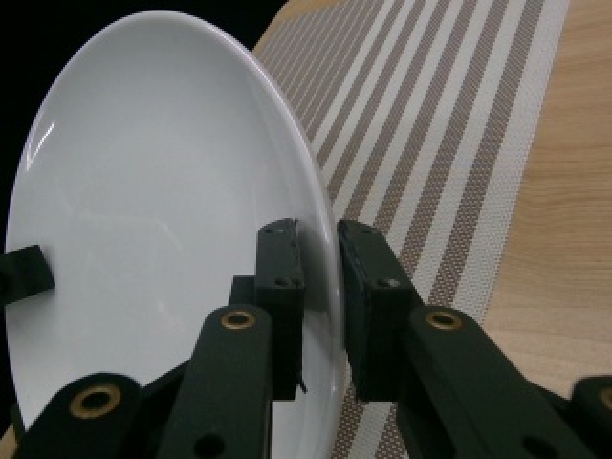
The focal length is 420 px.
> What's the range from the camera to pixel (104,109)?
Around 18.0cm.
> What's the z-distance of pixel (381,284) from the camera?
Around 7.5cm.
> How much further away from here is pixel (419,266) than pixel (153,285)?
Around 4.8cm.
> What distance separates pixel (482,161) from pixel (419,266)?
Around 6.9cm.
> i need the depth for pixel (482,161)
Around 22.8cm.
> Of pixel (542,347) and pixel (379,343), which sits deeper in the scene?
Pixel (542,347).
